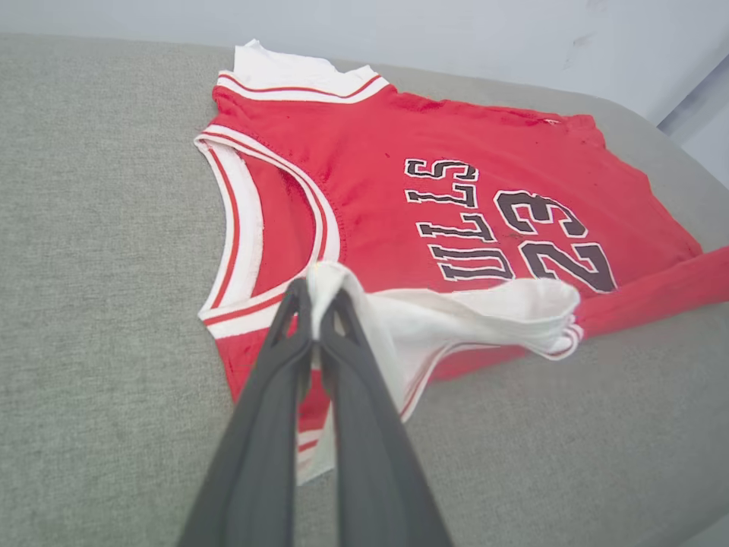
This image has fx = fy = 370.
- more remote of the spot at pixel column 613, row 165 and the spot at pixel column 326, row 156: spot at pixel column 613, row 165
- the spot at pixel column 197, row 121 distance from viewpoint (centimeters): 27.9
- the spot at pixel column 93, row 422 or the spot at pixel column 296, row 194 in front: spot at pixel column 93, row 422
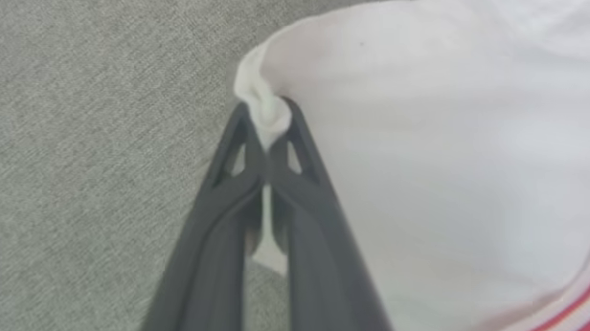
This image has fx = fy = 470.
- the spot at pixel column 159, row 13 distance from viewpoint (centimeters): 18.3
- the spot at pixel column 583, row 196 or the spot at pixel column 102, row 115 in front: spot at pixel column 583, row 196
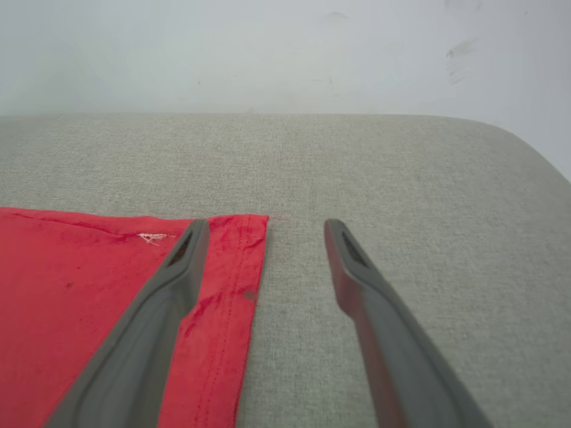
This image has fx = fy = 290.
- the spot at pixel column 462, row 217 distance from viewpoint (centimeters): 23.3
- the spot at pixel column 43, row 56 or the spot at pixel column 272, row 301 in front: spot at pixel column 272, row 301
